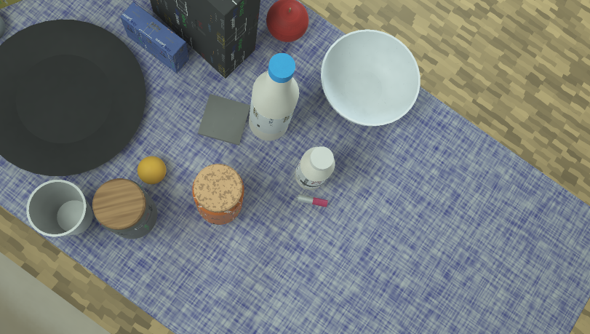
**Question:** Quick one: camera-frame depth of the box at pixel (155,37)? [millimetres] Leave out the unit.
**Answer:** 840

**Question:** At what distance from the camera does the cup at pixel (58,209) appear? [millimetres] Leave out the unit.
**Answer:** 843

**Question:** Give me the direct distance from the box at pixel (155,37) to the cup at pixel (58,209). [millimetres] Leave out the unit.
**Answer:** 275

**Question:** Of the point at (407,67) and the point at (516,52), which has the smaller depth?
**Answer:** point at (407,67)

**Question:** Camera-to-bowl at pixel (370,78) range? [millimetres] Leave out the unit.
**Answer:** 934

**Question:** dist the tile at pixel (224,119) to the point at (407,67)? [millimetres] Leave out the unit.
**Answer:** 285

